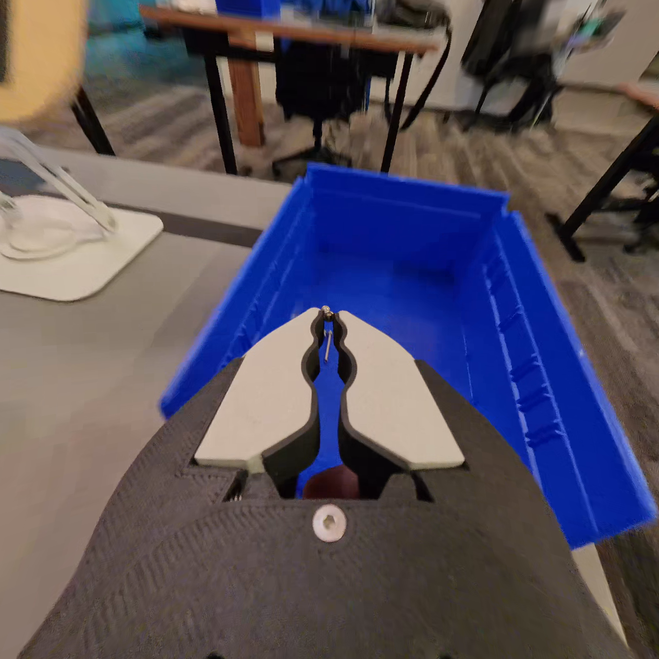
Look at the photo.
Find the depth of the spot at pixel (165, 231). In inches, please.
14.8 inches.

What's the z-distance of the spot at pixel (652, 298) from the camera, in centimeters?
155.0 centimeters.

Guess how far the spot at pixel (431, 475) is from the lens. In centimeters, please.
Roughly 6.2 centimeters from the viewpoint.

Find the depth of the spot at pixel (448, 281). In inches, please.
That's 13.7 inches.

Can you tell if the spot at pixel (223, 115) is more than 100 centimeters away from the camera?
Yep

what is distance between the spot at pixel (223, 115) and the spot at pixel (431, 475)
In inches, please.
They're about 85.6 inches apart.

